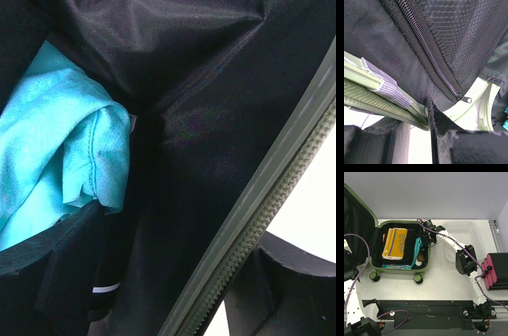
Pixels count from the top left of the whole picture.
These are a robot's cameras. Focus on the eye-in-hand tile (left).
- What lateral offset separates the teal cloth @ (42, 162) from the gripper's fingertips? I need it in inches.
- 2 in to the left, roughly.
